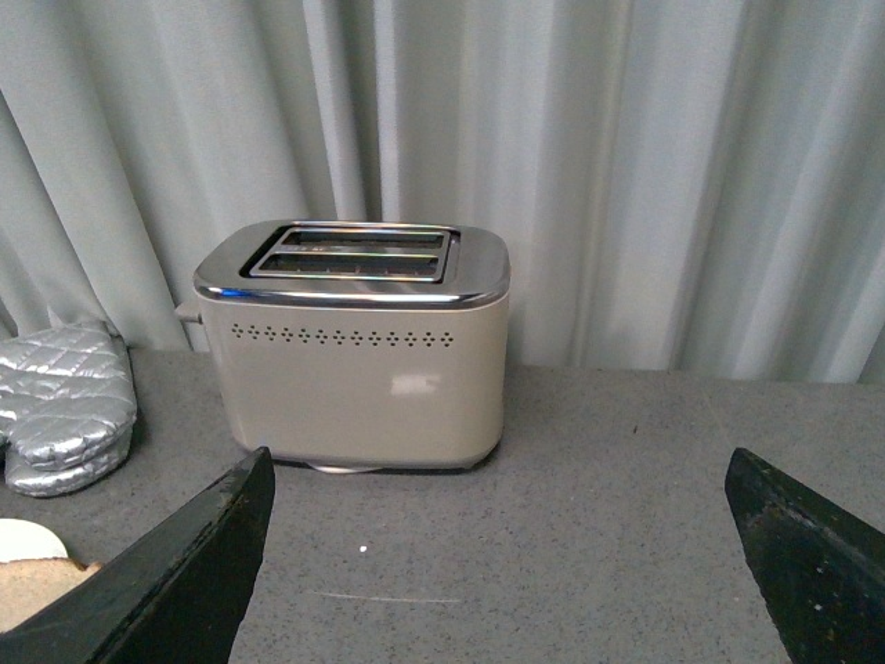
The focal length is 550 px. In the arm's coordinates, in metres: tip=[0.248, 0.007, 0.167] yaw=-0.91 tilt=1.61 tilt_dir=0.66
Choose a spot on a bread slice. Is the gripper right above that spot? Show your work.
Bread slice: pixel (32, 584)
Where the gripper would land: below the picture
Error right in the picture: about -0.304 m
Error up in the picture: about 0.179 m
Picture right, in the arm's axes = (cos(yaw), sin(yaw)) = (cos(-0.91), sin(-0.91)) = (0.614, -0.790)
Picture up, in the arm's axes = (-sin(yaw), cos(yaw)) = (0.790, 0.614)
Move = error right * picture right + error up * picture up = -0.304 * (0.614, -0.790) + 0.179 * (0.790, 0.614) = (-0.045, 0.350) m
New position = tip + move = (0.248, 0.007) + (-0.045, 0.350) = (0.203, 0.357) m
Distance to move = sqrt((-0.045)^2 + 0.350^2) = 0.353 m
Lined up (within 0.02 m)? 0.353 >= 0.02, so no
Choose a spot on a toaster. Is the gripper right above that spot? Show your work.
Toaster: pixel (357, 332)
Where the gripper would land: below the picture
Error right in the picture: about -0.076 m
Error up in the picture: about 0.288 m
Picture right, in the arm's axes = (cos(yaw), sin(yaw)) = (cos(-0.91), sin(-0.91)) = (0.614, -0.790)
Picture up, in the arm's axes = (-sin(yaw), cos(yaw)) = (0.790, 0.614)
Move = error right * picture right + error up * picture up = -0.076 * (0.614, -0.790) + 0.288 * (0.790, 0.614) = (0.181, 0.237) m
New position = tip + move = (0.248, 0.007) + (0.181, 0.237) = (0.429, 0.244) m
Distance to move = sqrt(0.181^2 + 0.237^2) = 0.298 m
Lined up (within 0.02 m)? 0.298 >= 0.02, so no
